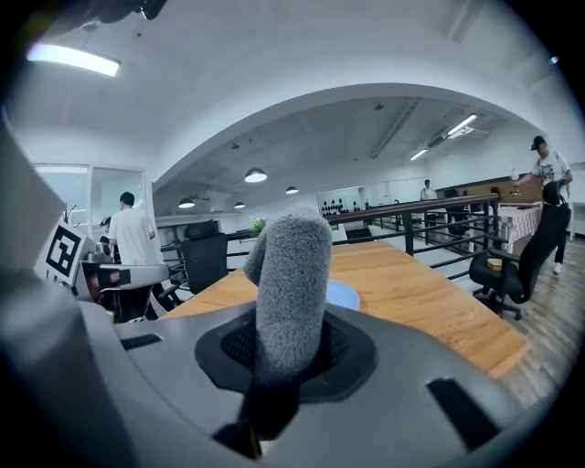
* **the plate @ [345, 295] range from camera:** 15.8 in
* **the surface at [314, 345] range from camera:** 2.7 in
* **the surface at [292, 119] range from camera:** 104.5 in
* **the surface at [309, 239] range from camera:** 2.8 in
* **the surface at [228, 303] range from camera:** 18.5 in
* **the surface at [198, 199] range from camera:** 182.6 in
